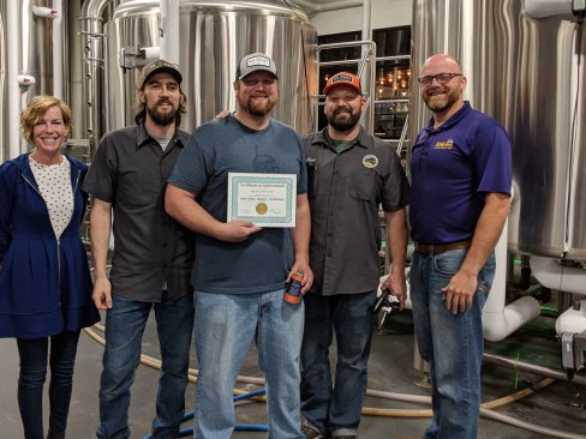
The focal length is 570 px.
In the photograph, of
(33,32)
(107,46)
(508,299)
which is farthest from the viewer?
(33,32)

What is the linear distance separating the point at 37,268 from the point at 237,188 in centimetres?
74

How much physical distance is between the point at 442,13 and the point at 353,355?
173 cm

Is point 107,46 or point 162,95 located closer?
point 162,95

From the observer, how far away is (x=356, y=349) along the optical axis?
2.30 meters

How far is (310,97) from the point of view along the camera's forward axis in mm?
4719

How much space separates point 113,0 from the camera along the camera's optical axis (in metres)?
6.53

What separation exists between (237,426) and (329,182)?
1.18 meters

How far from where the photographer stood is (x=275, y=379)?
2.10m

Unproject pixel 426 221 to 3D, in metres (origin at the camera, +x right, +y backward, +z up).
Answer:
(0.48, -2.06, -0.01)

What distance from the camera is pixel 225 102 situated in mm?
4203

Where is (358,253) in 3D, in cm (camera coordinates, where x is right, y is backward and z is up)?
(25, -223, -13)

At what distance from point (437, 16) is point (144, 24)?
2388 millimetres

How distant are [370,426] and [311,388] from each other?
0.42 m

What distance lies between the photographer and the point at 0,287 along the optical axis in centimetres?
188

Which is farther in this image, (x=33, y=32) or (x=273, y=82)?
(x=33, y=32)

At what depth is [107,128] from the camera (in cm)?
476

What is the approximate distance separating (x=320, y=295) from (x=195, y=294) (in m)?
0.55

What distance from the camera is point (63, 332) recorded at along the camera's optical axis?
201 centimetres

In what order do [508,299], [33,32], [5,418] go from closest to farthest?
[5,418] → [508,299] → [33,32]

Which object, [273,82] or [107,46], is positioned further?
[107,46]

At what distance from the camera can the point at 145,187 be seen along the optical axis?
196cm

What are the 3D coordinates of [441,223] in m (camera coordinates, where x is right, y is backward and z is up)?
(0.52, -2.02, -0.01)
